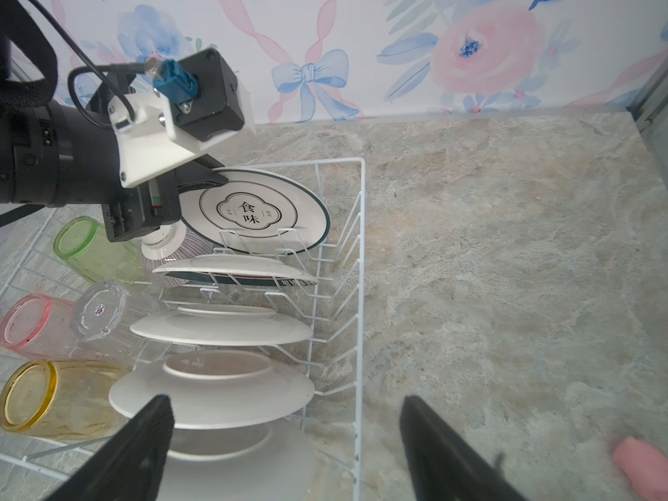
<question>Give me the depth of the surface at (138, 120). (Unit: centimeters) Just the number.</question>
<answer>15.9</answer>
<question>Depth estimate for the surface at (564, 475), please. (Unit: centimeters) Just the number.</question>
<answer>28.2</answer>
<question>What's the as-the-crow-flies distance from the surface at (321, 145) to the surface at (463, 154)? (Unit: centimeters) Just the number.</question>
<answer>23.1</answer>
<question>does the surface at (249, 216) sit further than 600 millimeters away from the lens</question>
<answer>No.</answer>
